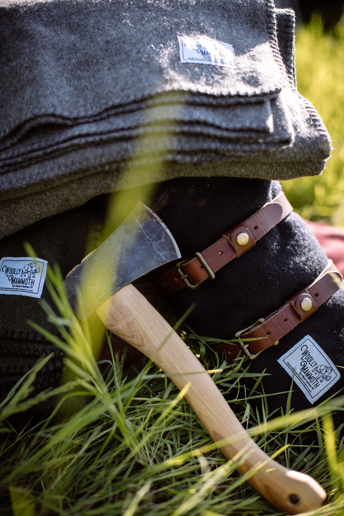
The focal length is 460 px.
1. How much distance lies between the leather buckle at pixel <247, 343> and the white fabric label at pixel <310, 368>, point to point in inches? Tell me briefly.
About 3.0 inches, straight-line.
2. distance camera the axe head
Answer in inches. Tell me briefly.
About 19.4 inches from the camera.
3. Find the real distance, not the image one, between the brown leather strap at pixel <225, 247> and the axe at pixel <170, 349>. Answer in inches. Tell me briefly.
Somewhere around 5.1 inches.
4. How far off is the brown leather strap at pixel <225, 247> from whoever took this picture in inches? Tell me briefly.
Close to 20.2 inches.
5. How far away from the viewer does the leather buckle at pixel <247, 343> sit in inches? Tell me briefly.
That's 20.8 inches.
